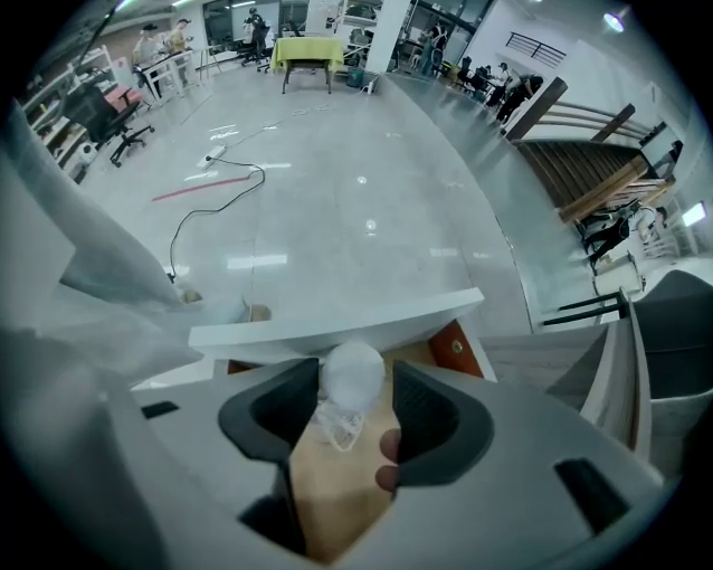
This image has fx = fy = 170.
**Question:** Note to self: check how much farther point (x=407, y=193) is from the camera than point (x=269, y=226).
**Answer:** It's 0.214 m farther away.

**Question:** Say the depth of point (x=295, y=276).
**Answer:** Roughly 0.687 m from the viewpoint.

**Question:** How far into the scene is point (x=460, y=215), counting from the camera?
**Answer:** Maybe 0.854 m.

